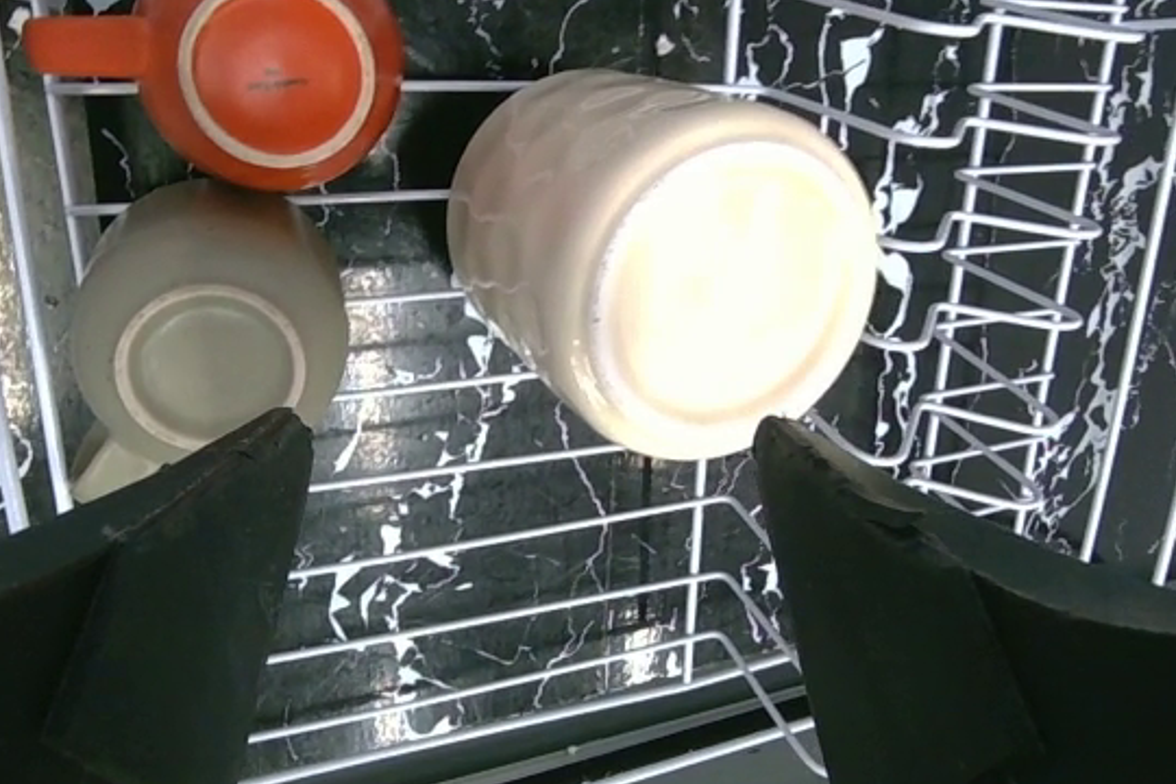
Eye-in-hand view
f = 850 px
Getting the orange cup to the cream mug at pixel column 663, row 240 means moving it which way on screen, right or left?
Right
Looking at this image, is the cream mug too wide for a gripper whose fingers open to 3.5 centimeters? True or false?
True
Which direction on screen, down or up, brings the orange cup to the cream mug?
Down
